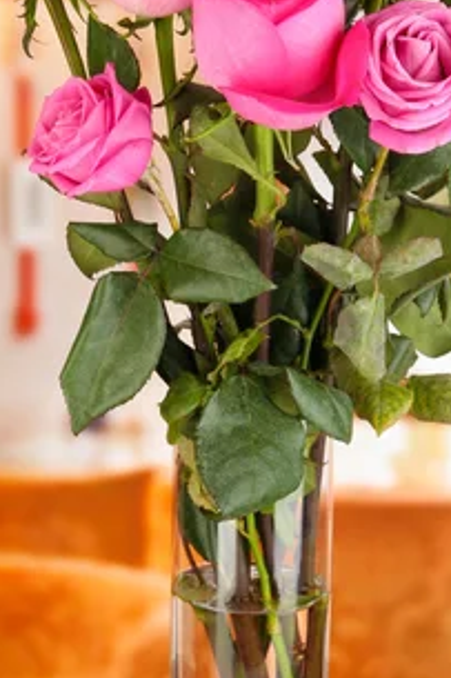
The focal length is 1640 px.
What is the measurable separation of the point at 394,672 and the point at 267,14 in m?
0.73

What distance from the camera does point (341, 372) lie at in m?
0.96

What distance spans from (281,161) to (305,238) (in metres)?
0.06

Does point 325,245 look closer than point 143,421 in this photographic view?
Yes

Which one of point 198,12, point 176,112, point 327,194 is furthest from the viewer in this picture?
point 327,194

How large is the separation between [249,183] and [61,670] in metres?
0.55

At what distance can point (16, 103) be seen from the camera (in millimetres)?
1314

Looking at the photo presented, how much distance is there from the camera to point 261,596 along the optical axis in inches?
38.9

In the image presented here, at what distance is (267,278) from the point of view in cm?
92

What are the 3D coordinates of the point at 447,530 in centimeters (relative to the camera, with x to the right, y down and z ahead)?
(18, 16, 136)

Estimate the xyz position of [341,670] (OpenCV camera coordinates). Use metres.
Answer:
(0.10, 0.28, 1.37)

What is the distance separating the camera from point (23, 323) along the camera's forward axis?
133cm

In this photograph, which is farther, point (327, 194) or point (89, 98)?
point (327, 194)

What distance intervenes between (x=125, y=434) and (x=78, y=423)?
0.44m

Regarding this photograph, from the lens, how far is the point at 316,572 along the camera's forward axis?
3.31ft

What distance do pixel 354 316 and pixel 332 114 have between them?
0.36ft

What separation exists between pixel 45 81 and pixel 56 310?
0.60 feet

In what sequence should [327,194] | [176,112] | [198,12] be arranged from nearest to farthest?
1. [198,12]
2. [176,112]
3. [327,194]

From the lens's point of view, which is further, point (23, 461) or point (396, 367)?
point (23, 461)

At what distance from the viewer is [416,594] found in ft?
4.46

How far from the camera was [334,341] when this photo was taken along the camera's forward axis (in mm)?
925

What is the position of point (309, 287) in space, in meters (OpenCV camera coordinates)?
(0.05, -0.03, 0.97)

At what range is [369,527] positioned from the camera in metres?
1.35
